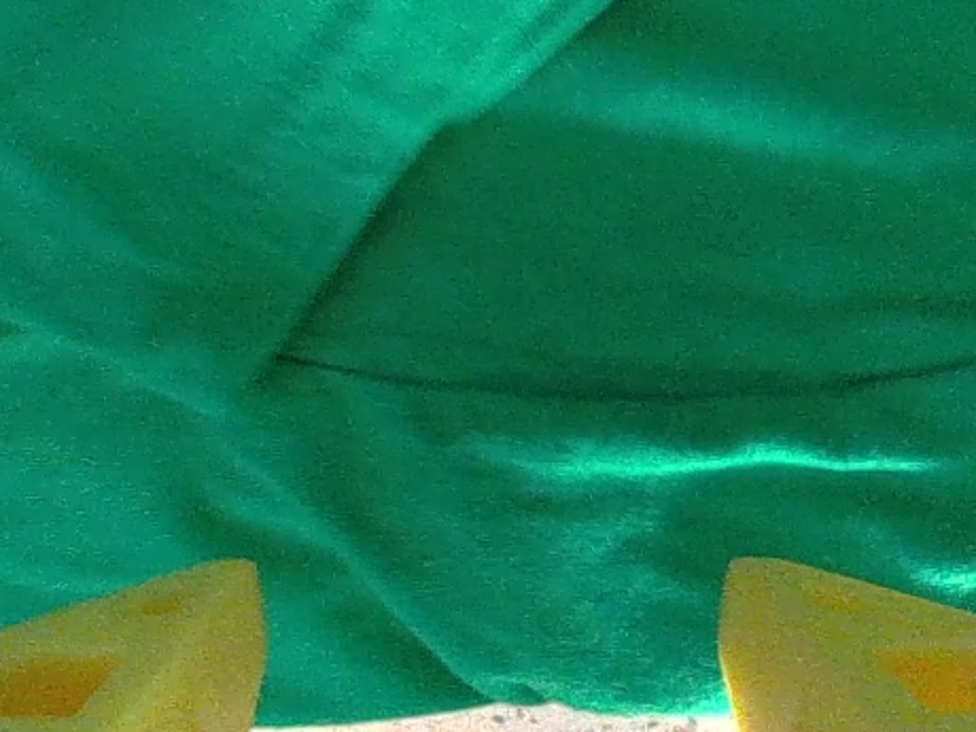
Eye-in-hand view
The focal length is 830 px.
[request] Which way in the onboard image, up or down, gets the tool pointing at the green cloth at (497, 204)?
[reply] up
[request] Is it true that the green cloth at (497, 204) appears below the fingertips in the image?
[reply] no
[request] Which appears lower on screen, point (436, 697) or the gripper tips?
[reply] point (436, 697)
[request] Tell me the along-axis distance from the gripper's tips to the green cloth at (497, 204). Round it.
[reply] 7 centimeters
